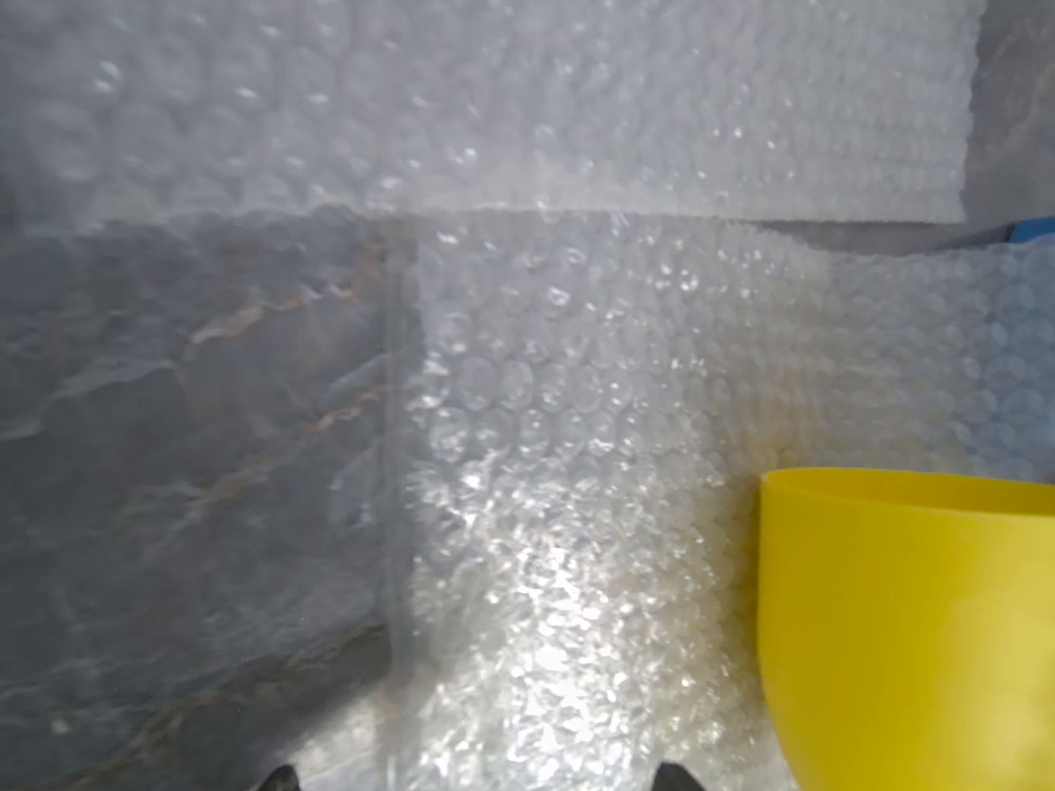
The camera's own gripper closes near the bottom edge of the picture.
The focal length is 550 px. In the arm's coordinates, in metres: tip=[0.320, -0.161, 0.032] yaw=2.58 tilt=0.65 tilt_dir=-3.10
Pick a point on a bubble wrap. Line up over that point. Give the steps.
Bubble wrap: at (766, 99)
Spot straight below the gripper: (410, 710)
Gap right in the picture ≈ 0.110 m
Gap up in the picture ≈ 0.141 m
Picture right, in the arm's axes = (cos(yaw), sin(yaw)) = (cos(2.58), sin(2.58)) = (-0.846, 0.533)
Picture up, in the arm's axes = (-sin(yaw), cos(yaw)) = (-0.533, -0.846)
Move = gap right × picture right + gap up × picture up = 0.110 × (-0.846, 0.533) + 0.141 × (-0.533, -0.846) = (-0.168, -0.061) m
New position = tip + move = (0.320, -0.161) + (-0.168, -0.061) = (0.152, -0.222) m
Distance to move = √((-0.168)² + (-0.061)²) = 0.179 m
Lined up before moving (within 0.02 m)? 0.179 ≥ 0.02, so no
